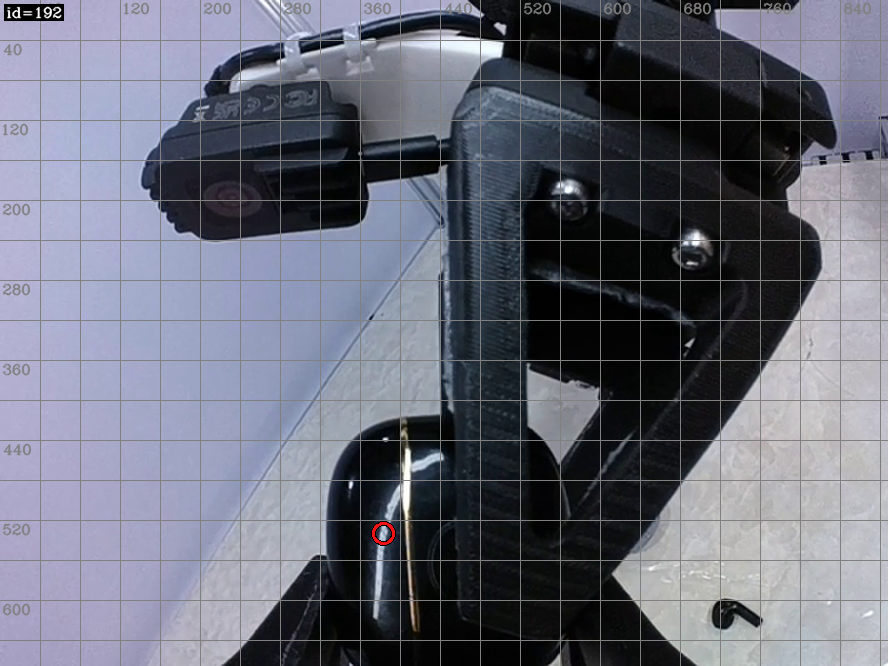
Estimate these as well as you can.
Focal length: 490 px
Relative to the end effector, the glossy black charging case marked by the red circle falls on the left.
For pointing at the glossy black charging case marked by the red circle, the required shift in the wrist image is up.
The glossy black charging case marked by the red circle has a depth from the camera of seven centimetres.
